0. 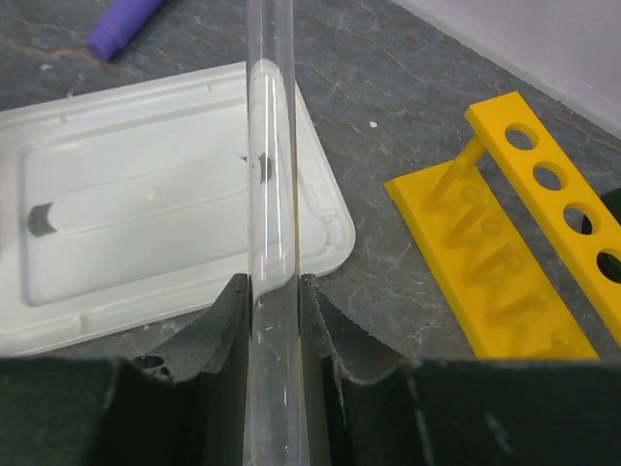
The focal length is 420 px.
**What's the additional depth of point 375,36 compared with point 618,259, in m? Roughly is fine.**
0.18 meters

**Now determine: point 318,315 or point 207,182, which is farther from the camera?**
Point 207,182

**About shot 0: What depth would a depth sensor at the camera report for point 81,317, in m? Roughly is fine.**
0.29 meters

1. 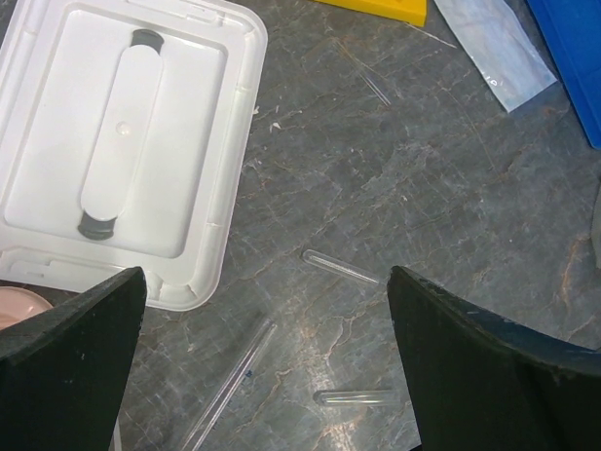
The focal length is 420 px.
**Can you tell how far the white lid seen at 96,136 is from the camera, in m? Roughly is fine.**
0.36 meters

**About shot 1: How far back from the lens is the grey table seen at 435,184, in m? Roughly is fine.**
0.45 meters

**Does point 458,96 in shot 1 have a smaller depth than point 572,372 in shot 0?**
No

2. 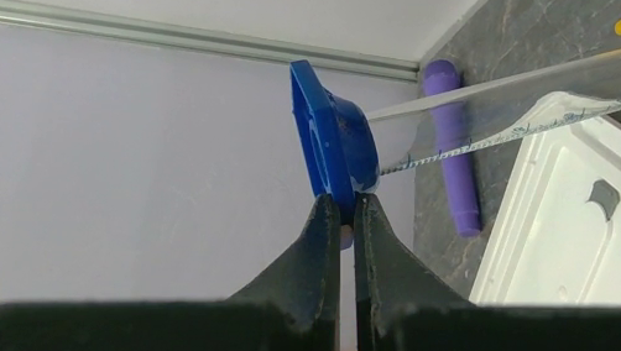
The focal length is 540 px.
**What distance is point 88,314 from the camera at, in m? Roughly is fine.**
0.04 meters

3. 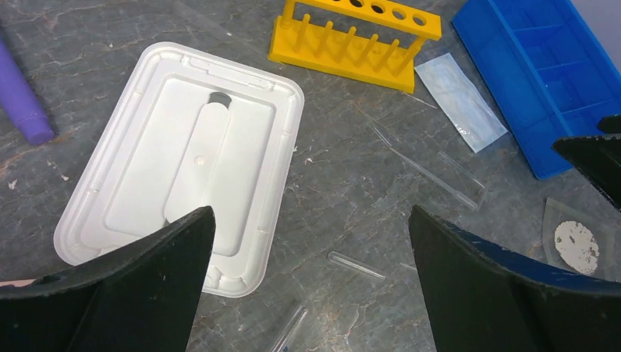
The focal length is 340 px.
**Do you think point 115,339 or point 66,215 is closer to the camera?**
Point 115,339

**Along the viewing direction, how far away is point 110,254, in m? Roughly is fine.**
0.09 meters

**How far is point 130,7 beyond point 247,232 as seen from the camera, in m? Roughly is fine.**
0.07 meters

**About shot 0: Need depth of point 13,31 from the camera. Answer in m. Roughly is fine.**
0.41 meters

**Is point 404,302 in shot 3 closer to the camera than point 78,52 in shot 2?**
Yes

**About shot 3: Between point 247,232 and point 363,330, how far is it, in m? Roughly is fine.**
0.18 meters

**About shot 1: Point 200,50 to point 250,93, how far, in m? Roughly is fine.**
0.07 meters

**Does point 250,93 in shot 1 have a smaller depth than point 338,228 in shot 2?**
No

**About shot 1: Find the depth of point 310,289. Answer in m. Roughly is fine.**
0.39 meters

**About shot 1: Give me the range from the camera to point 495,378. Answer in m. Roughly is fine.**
0.08 meters

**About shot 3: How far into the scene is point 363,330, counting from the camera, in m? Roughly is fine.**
0.40 meters

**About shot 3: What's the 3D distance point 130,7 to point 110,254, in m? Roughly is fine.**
0.50 meters

